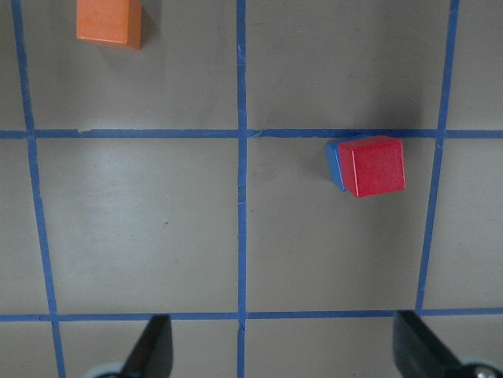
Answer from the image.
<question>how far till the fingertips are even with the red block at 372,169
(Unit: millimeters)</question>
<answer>194 millimeters.</answer>
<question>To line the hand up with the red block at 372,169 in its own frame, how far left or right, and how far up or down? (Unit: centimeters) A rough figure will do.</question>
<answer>The alignment correction needed for the red block at 372,169 in the gripper's own frame is 10 centimeters to the right and 5 centimeters up.</answer>
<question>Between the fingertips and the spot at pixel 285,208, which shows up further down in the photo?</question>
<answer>In the photo, the fingertips appear further down.</answer>
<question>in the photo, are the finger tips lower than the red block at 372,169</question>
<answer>Yes.</answer>
